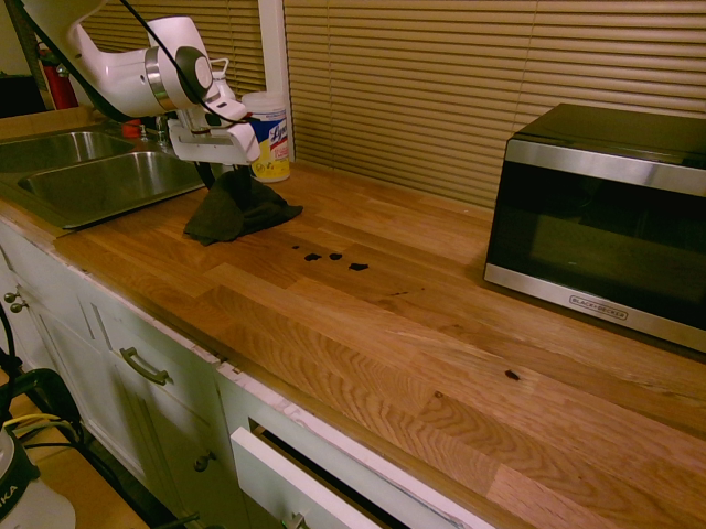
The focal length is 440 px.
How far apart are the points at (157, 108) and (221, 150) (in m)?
0.152
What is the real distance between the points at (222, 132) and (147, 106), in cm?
13.4
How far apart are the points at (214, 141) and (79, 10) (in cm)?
33.6
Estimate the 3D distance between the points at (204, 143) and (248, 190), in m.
0.118
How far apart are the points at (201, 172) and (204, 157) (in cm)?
5.4
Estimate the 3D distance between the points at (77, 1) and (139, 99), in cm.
19.4
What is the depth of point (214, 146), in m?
0.822
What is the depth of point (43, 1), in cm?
47.6
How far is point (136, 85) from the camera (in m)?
0.652
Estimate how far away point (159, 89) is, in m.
0.656
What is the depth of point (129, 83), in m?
0.651
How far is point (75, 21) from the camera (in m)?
0.512
